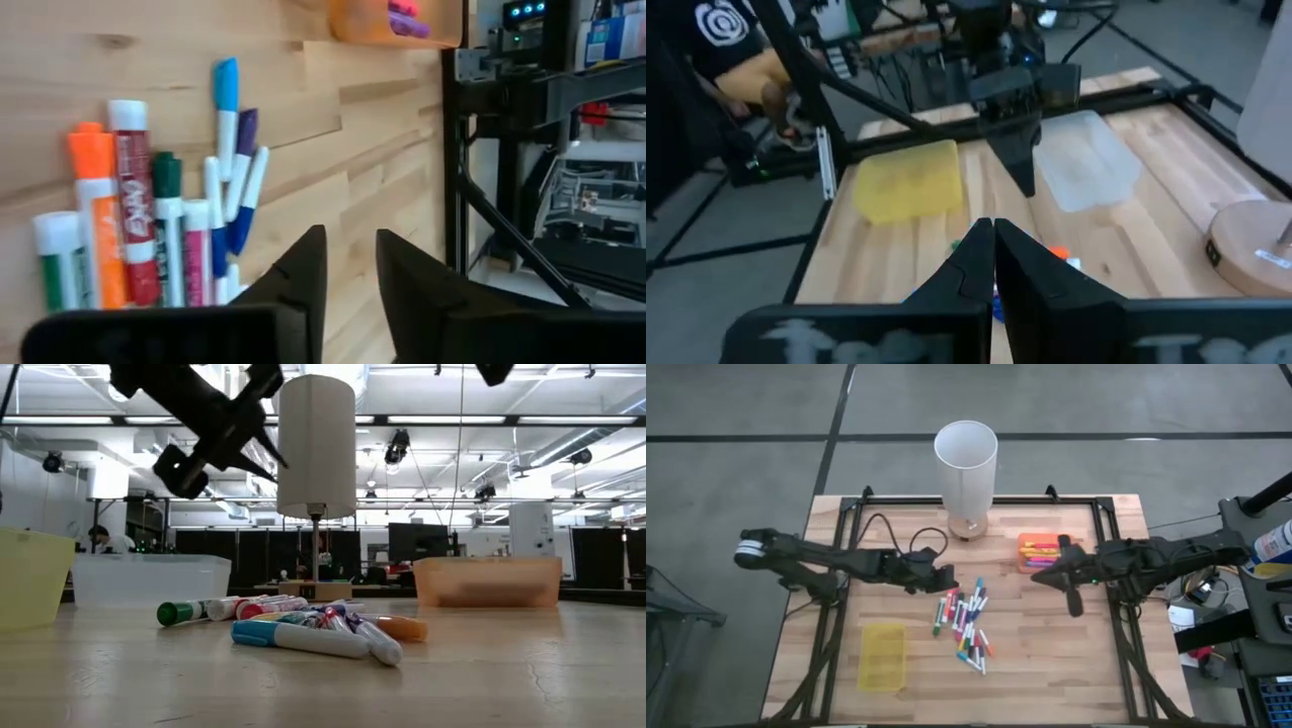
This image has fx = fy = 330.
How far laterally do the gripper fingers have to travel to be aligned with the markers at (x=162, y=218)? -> left 4.3 inches
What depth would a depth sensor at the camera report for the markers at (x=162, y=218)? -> about 7.7 inches
